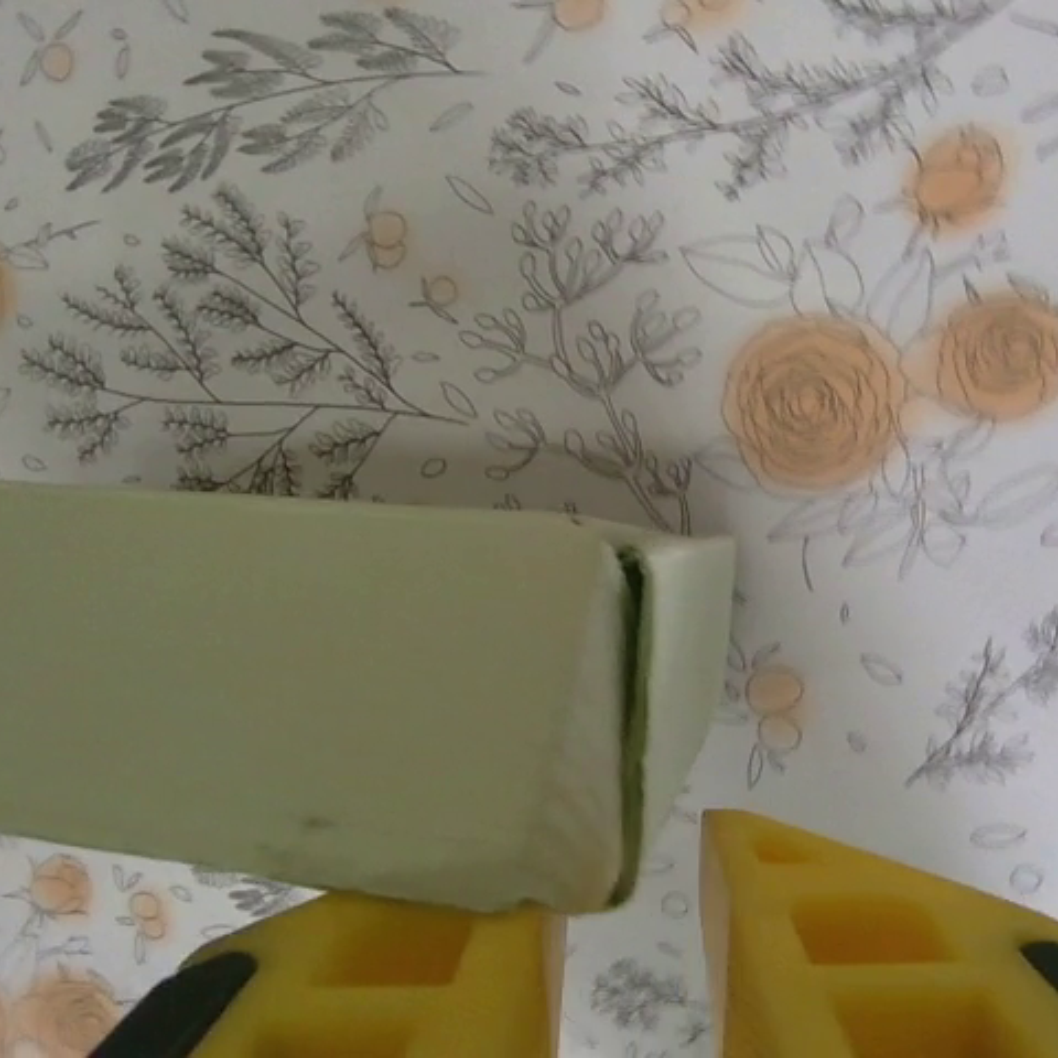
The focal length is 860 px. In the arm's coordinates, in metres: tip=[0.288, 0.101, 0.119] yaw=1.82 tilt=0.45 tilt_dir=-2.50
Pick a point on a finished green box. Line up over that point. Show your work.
Finished green box: pixel (413, 704)
Spot straight below the gripper: (642, 837)
Offset right in the picture ~ -0.025 m
Offset up in the picture ~ 0.017 m
Picture right, in the arm's axes = (cos(yaw), sin(yaw)) = (cos(1.82), sin(1.82)) = (-0.247, 0.969)
Picture up, in the arm's axes = (-sin(yaw), cos(yaw)) = (-0.969, -0.247)
Move = offset right * picture right + offset up * picture up = -0.025 * (-0.247, 0.969) + 0.017 * (-0.969, -0.247) = (-0.010, -0.028) m
Goal = tip + move = (0.288, 0.101) + (-0.010, -0.028) = (0.278, 0.073) m
Length of the move = sqrt((-0.010)**2 + (-0.028)**2) = 0.030 m
Already lined up (within 0.02 m)? 0.030 >= 0.02, so no
